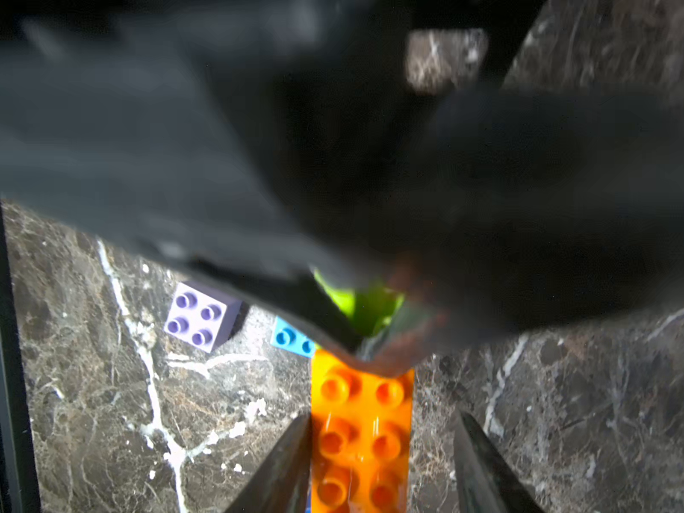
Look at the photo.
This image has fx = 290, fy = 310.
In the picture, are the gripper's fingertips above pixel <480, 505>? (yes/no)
yes
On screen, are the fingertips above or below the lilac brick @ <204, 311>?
below
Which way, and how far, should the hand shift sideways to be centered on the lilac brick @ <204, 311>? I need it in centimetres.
left by 10.6 centimetres
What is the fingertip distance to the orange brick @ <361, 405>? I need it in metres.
0.013 metres
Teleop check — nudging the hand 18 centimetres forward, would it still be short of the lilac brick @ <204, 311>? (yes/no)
no
